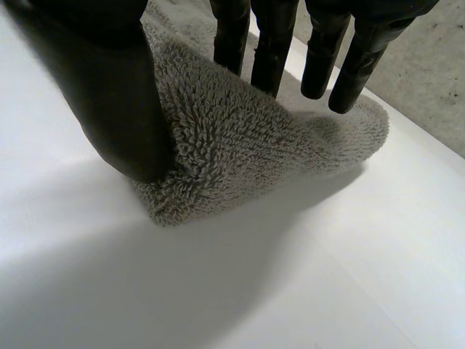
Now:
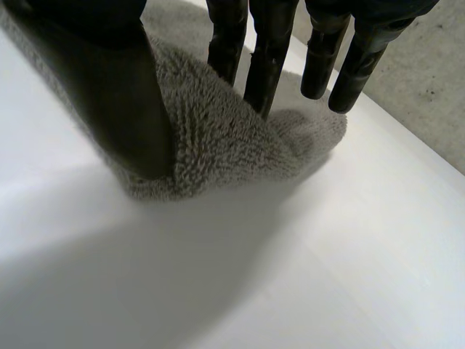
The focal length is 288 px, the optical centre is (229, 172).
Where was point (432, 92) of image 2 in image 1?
[455, 95]
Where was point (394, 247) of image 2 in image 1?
[436, 267]
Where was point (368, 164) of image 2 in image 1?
[396, 174]
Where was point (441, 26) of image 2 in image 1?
[461, 26]
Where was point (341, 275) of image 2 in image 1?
[382, 302]
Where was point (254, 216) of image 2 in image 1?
[282, 238]
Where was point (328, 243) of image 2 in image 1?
[364, 266]
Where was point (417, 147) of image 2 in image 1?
[443, 154]
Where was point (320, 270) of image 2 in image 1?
[358, 298]
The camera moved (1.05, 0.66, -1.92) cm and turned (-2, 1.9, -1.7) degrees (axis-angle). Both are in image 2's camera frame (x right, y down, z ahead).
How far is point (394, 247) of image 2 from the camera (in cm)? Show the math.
Match in image 1: (436, 267)
Lens distortion: small
Corrected for the turn = (436, 267) rotated by (2, -1.9, 1.7) degrees = (417, 260)
Parallax in x = 417 - 394 = 23 px
Pixels from centre = 417 - 229 = 188 px
Depth = (focal length · move right - pixels from centre · move ahead) / parallax = (288 · 1.05 - 188 · (-1.92)) / 23 = (302.4 - (-360.96)) / 23 = 663.36 / 23 = 28.8 cm
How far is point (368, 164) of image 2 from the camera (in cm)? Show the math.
Match in image 1: (396, 174)
Lens distortion: small
Corrected for the turn = (396, 174) rotated by (2, -1.9, 1.7) degrees = (384, 169)
Parallax in x = 384 - 368 = 16 px
Pixels from centre = 384 - 229 = 155 px
Depth = (focal length · move right - pixels from centre · move ahead) / parallax = (288 · 1.05 - 155 · (-1.92)) / 16 = (302.4 - (-297.6)) / 16 = 600 / 16 = 37.5 cm
